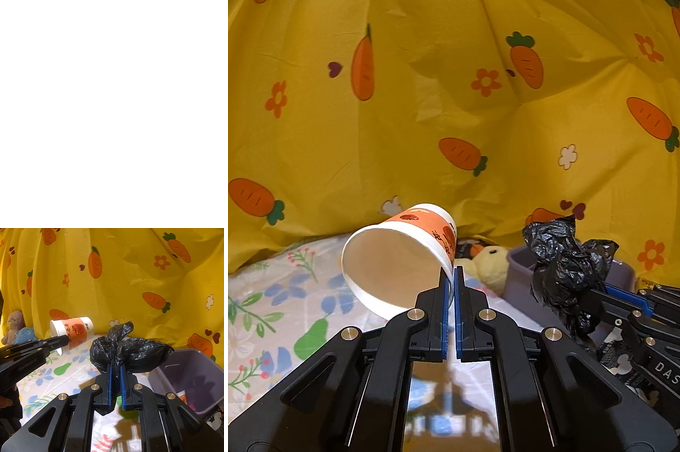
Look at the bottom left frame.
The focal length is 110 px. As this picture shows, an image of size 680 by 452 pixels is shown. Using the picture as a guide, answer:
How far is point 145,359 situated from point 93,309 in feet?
1.399

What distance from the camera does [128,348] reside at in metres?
0.115

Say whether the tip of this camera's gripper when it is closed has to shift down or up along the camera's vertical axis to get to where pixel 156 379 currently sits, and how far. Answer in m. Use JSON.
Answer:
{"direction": "down", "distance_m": 0.068}

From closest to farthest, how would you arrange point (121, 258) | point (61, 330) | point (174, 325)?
1. point (61, 330)
2. point (121, 258)
3. point (174, 325)

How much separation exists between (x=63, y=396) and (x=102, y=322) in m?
0.473

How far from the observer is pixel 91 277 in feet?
1.311

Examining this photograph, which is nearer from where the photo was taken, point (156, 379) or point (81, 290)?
point (156, 379)

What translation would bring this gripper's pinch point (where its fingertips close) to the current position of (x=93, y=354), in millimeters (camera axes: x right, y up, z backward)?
(-29, 20, -3)

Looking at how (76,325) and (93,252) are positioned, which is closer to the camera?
(76,325)

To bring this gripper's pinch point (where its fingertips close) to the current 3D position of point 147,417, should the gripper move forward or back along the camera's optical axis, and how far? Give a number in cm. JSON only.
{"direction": "back", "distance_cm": 8.2}

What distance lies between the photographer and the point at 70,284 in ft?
1.574

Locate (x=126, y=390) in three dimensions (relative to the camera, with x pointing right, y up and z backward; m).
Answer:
(0.011, -0.038, -0.075)

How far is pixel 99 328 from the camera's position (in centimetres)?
55.7

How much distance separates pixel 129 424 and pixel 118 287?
21.72 inches

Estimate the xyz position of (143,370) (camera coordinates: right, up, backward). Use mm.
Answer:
(37, -36, -119)

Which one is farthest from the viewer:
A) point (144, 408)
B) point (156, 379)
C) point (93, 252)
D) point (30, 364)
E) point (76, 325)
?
point (93, 252)

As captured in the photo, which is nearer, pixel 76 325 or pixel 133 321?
pixel 76 325

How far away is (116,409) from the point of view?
0.744 ft

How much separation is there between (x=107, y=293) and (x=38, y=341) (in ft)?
1.297

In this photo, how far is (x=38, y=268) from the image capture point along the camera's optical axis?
1.222 feet

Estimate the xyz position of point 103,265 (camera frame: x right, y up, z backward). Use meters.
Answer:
(-0.046, 0.352, -0.416)

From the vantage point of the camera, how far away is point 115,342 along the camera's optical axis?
5.08 inches

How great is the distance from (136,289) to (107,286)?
6.29 inches

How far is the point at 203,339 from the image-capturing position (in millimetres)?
355

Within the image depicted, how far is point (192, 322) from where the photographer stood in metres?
0.419

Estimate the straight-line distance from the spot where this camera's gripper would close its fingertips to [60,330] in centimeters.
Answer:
11.8

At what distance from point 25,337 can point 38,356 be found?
0.604m
